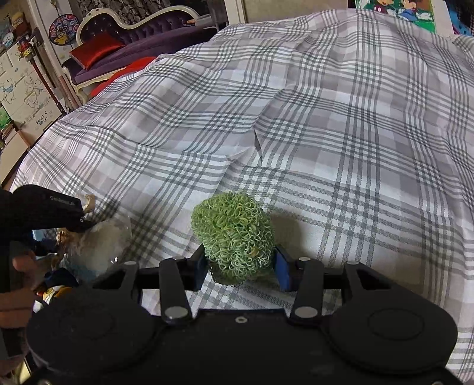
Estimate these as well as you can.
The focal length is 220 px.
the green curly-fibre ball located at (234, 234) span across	39 millimetres
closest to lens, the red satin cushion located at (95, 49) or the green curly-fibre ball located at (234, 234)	The green curly-fibre ball
